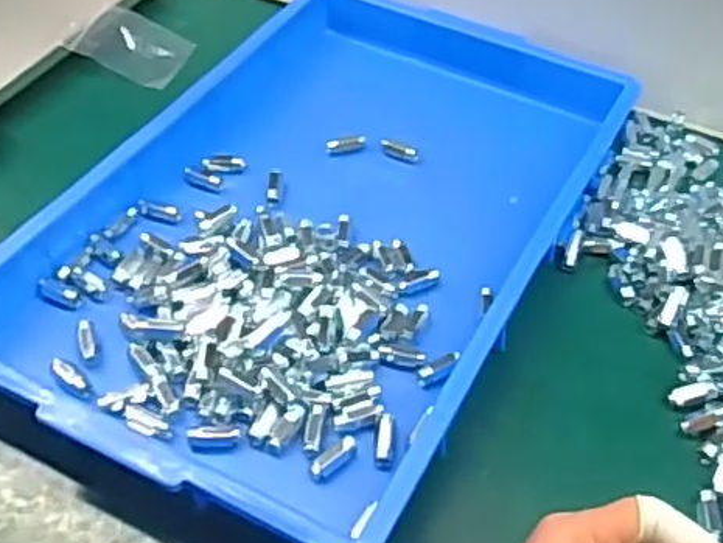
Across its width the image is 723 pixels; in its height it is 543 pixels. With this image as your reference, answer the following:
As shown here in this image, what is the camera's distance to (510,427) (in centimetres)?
53.0

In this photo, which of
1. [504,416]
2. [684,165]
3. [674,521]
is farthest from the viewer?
[684,165]

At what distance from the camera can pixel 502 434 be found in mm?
526

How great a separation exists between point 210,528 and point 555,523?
18.4cm

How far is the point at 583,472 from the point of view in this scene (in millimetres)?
509

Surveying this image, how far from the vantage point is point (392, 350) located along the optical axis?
21.81 inches

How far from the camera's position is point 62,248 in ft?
1.986

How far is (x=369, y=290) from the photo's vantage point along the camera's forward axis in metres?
0.575

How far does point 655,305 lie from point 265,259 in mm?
249

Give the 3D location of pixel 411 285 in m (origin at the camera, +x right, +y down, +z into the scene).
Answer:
(0.033, 0.008, 0.585)

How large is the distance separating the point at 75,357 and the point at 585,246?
1.067 feet

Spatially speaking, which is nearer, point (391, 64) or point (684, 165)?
point (684, 165)

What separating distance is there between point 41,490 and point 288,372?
0.458 feet

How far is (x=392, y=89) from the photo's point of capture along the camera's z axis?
2.315ft

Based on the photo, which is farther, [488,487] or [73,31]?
[73,31]

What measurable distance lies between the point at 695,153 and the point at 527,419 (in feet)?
0.883

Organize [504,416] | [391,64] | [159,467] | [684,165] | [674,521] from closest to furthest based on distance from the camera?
[674,521], [159,467], [504,416], [684,165], [391,64]

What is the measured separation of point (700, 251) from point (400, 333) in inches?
7.99

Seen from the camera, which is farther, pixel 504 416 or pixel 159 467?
pixel 504 416

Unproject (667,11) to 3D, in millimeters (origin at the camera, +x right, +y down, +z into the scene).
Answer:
(251, -212, 704)

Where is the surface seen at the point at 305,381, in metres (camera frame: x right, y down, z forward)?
(-0.030, 0.062, 0.536)

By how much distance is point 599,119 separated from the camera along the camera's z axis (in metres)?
0.645

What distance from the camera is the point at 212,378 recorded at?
53.5 centimetres
